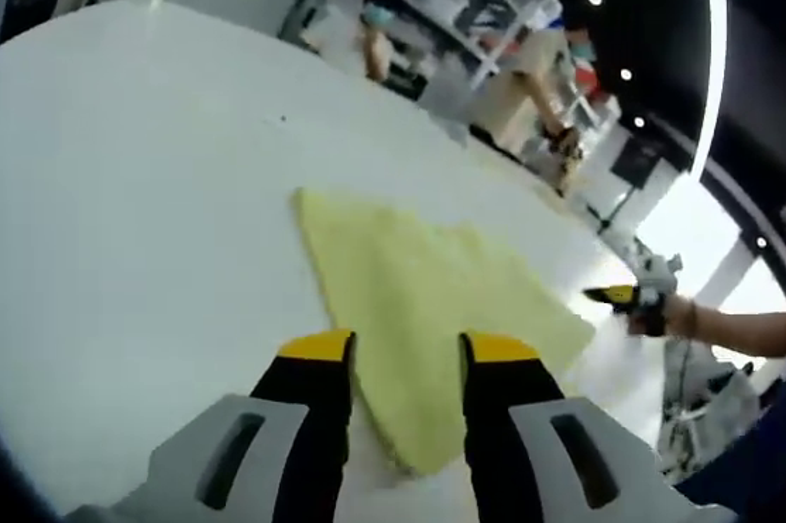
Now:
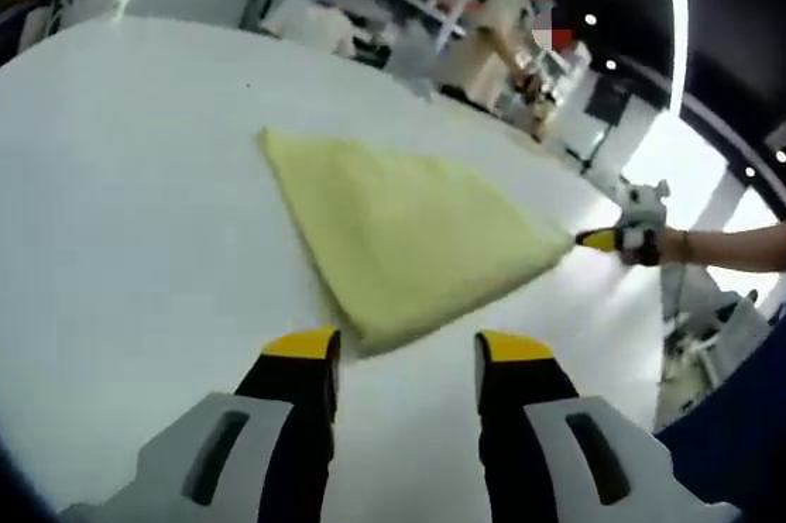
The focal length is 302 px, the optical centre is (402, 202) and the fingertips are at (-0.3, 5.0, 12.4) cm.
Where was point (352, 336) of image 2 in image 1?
[377, 450]
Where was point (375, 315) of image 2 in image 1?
[399, 417]
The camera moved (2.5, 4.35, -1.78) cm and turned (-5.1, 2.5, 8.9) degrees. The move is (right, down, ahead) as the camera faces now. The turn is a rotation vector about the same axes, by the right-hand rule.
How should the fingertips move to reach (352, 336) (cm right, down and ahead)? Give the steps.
Match in image 1: (377, 450)
Lens distortion: too large to triangulate
Estimated depth ≈ 14.6 cm
Right of the camera ≈ -2.6 cm
Down from the camera ≈ 7.0 cm
From the fingertips = (right, down, depth) - fingertips = (-2.6, 7.0, 14.6) - (-0.3, 5.0, 12.4) = (-2.3, 2.0, 2.2) cm
Is that point where the fingertips would close? no
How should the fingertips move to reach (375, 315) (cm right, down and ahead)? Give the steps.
Match in image 1: (399, 417)
Lens distortion: too large to triangulate
Estimated depth ≈ 16.2 cm
Right of the camera ≈ -1.5 cm
Down from the camera ≈ 6.4 cm
From the fingertips = (right, down, depth) - fingertips = (-1.5, 6.4, 16.2) - (-0.3, 5.0, 12.4) = (-1.2, 1.4, 3.8) cm
Is that point where the fingertips would close? no
